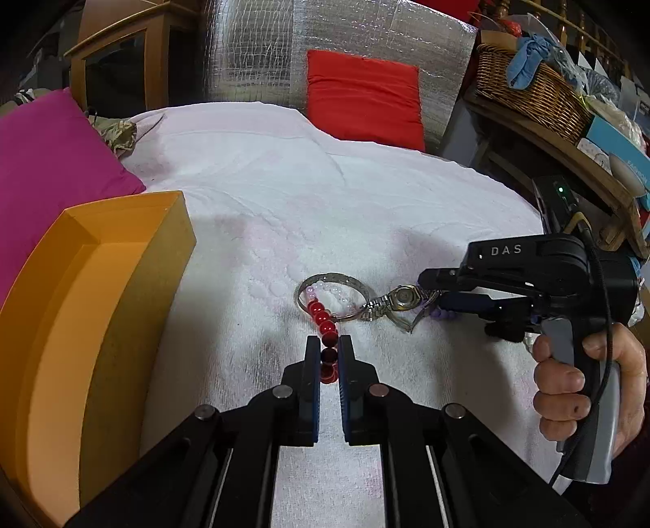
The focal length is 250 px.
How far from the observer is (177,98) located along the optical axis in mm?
569

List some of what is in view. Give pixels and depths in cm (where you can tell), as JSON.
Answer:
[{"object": "open orange box", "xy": [94, 325]}, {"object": "wicker basket", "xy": [528, 89]}, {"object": "clear bead bracelet", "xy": [339, 293]}, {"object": "red cushion", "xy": [361, 97], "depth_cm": 62.2}, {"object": "red bead bracelet", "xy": [320, 314]}, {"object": "pink cushion", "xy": [48, 162]}]

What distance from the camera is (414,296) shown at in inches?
8.78

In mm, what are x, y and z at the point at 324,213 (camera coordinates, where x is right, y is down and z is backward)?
(0, -80, -295)

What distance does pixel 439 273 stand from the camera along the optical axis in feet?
0.625

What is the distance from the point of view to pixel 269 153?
40.8 centimetres

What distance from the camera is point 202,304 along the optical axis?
18.9cm

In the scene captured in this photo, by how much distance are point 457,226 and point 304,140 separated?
0.311 meters

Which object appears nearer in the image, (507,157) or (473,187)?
(473,187)

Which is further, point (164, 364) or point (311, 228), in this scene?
point (311, 228)

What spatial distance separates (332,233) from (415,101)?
76.3cm

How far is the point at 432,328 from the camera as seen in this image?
20.6 cm

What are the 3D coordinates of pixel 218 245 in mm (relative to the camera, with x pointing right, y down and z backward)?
(-107, -34, -235)

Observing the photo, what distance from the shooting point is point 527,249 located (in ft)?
0.369

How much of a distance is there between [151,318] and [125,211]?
133 mm

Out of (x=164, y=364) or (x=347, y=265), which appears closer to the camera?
(x=164, y=364)

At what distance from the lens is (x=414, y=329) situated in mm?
204

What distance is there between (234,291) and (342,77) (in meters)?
0.792
